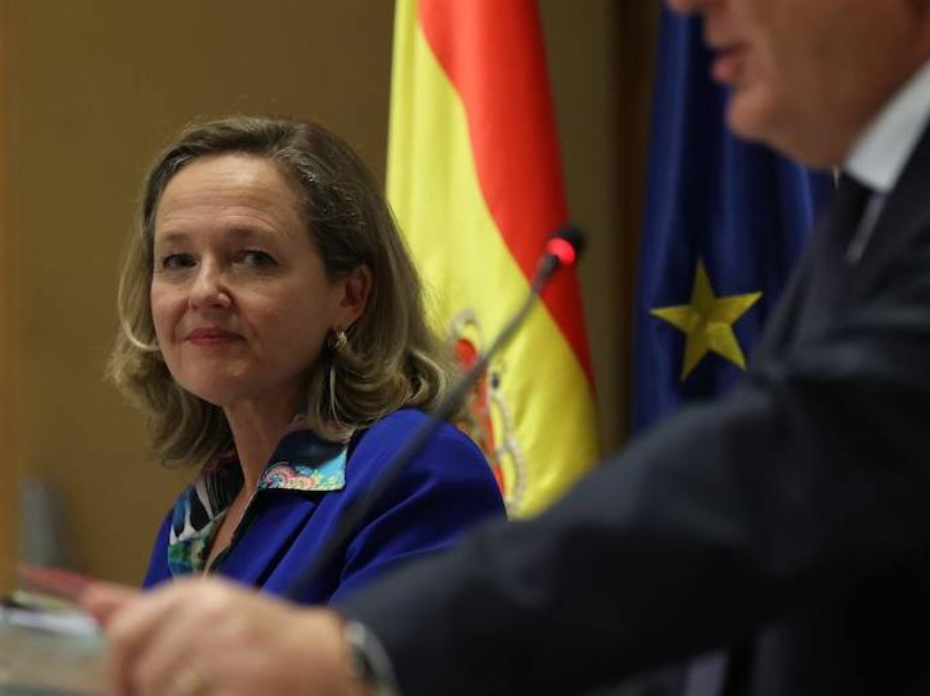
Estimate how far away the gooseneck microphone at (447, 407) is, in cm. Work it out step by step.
Edges: (579, 229), (291, 597)
Real size across the line of sight ≈ 29.7 cm
Size in pixels = √((579 - 291)² + (597 - 229)²) = 467 px
Focal length ≈ 5410 px
Distance from the camera = focal length · real size / size in pixels = 5410 · 29.7 / 467 = 344.1 cm
